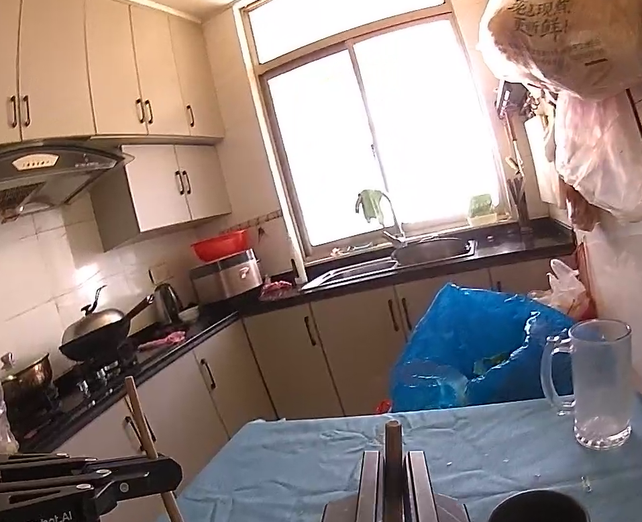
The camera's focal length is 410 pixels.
**Which sits in front relative to the camera, the surface at (549, 243) or the surface at (217, 215)?**
The surface at (549, 243)

**nearer the camera? the surface at (278, 29) or the surface at (491, 328)**
The surface at (491, 328)

**Camera-to-surface at (479, 339) range?**
0.83 meters

**Along the viewing direction, how far away is the surface at (67, 152)?**
1.23 meters

**I'd like to know the distance between the surface at (479, 339) and the surface at (278, 29).**
2.20 meters

**distance from camera to the surface at (618, 380)?**
0.37 meters

